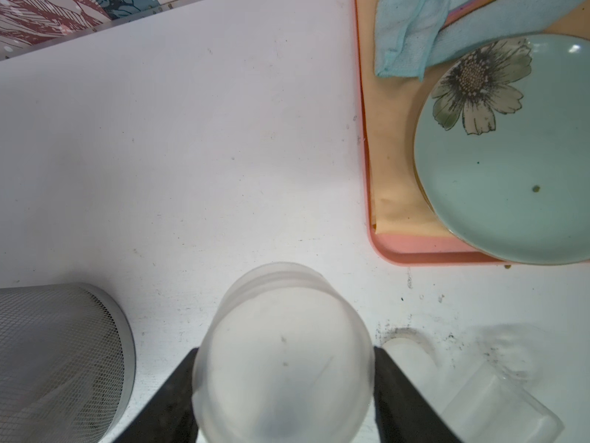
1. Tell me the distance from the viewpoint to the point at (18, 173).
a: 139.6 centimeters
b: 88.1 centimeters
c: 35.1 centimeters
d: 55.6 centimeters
c
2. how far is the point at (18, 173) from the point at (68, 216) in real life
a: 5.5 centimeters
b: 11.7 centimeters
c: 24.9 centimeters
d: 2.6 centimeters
b
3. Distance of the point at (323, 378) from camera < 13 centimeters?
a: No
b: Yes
b
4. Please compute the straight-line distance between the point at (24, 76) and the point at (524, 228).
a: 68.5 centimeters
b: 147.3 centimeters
a
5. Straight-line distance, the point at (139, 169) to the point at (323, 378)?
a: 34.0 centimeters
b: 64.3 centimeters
a
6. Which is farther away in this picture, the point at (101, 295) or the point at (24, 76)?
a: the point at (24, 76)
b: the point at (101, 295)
a
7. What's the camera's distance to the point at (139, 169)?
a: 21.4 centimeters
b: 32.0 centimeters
b
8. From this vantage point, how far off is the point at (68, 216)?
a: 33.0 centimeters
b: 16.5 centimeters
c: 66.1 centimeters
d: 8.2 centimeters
a
